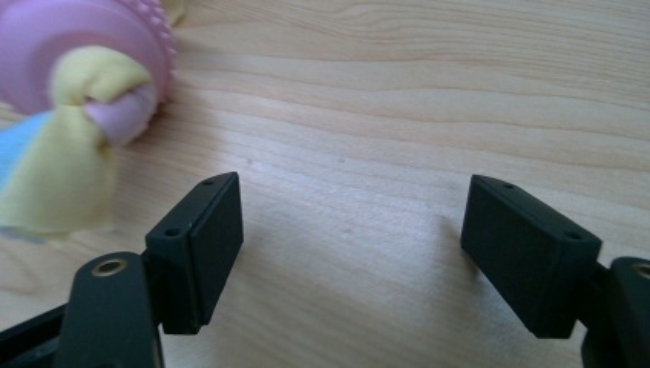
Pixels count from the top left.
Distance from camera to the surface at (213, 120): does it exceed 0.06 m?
yes
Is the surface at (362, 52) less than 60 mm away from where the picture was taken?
no
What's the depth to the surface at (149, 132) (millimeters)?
I'd say 126 mm.
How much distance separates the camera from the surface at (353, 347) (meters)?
The camera is 0.091 m from the surface at (353, 347).
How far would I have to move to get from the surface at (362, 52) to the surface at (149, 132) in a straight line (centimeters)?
9.2 cm or so.
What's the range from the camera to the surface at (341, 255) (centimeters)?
The surface at (341, 255) sits about 10.2 cm away.
